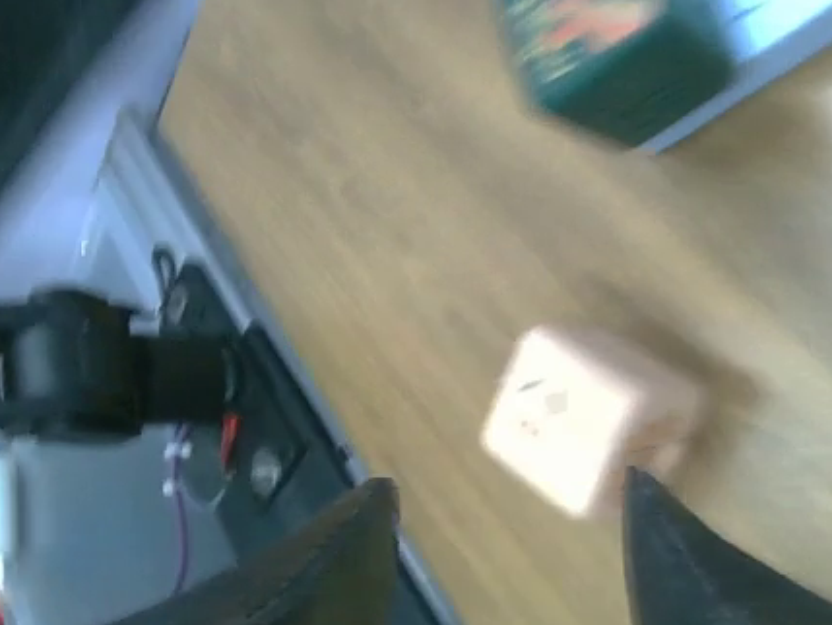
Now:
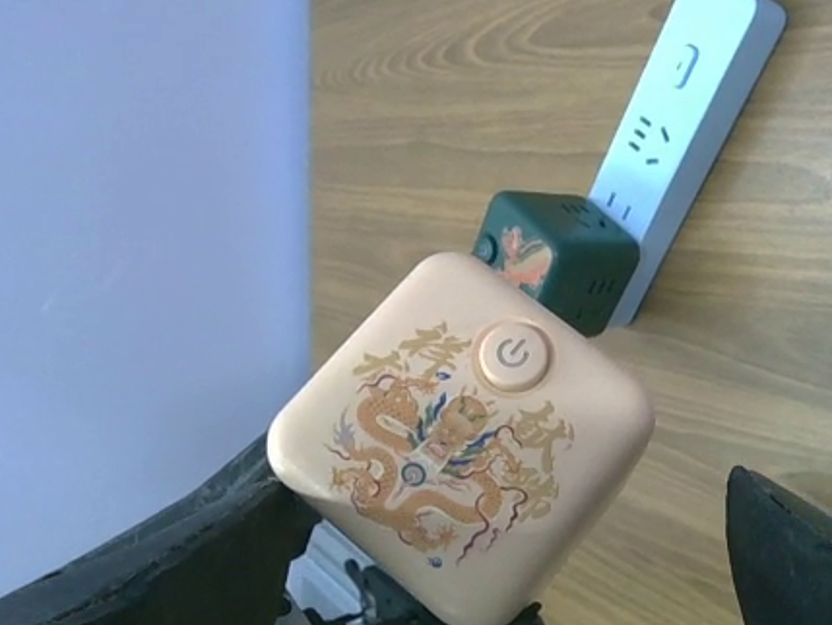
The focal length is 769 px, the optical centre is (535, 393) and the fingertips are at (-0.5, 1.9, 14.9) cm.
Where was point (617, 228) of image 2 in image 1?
[715, 27]
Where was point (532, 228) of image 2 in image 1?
out of view
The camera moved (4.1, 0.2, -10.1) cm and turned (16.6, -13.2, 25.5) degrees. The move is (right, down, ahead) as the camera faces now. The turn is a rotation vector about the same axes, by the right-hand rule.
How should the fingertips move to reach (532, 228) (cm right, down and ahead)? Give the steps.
Same point in image 1: out of view, so can't triangulate
Depth ≈ 34.5 cm
Right of the camera = (x − centre x) × depth / focal length = (532 − 535) × 34.5 / 769 = -0.1 cm
Down from the camera = (y − centre y) × depth / focal length = (228 − 393) × 34.5 / 769 = -7.4 cm
From the fingertips = (right, down, depth) − fingertips = (-0.1, -7.4, 34.5) − (-0.5, 1.9, 14.9) = (0.4, -9.3, 19.6) cm
If I closed now, would that point be between the fingertips? no
